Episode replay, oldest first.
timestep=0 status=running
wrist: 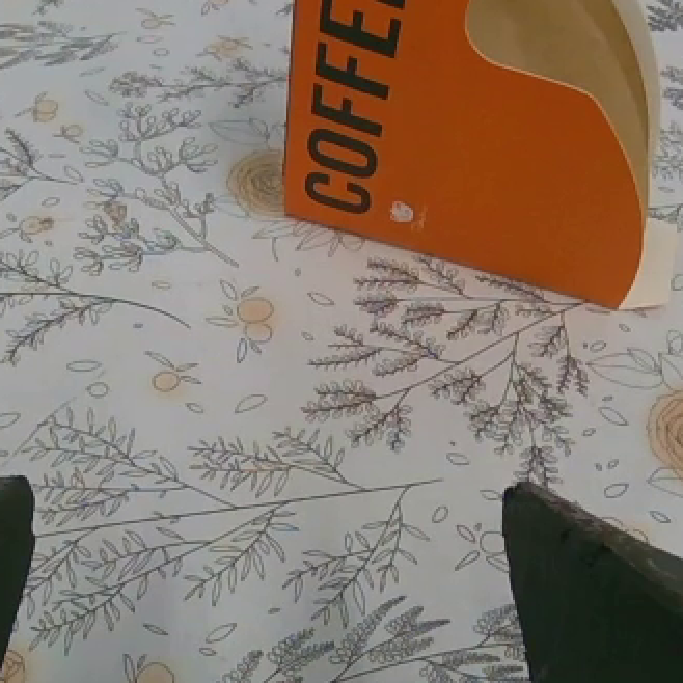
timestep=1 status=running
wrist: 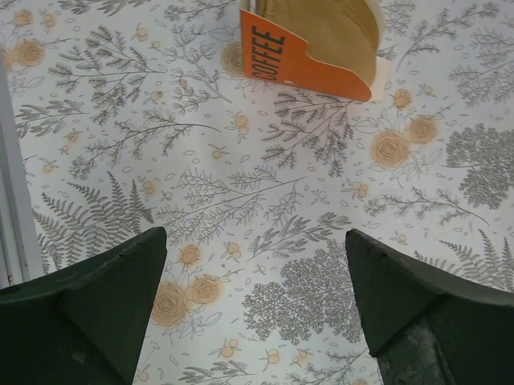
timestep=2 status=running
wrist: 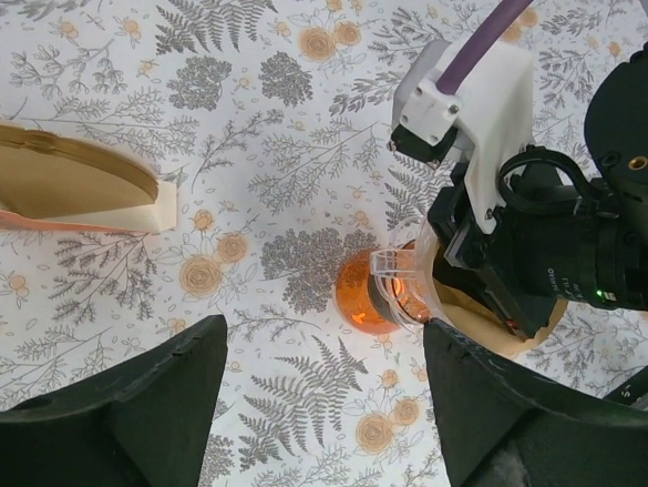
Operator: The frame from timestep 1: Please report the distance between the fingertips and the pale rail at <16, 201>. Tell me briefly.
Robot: 30.5 cm, roughly.
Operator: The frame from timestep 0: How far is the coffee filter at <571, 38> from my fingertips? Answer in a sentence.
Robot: The fingertips are 19.0 cm from the coffee filter at <571, 38>.
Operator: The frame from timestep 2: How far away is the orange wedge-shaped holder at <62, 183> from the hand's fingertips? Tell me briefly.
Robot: Looks like 29.8 cm.
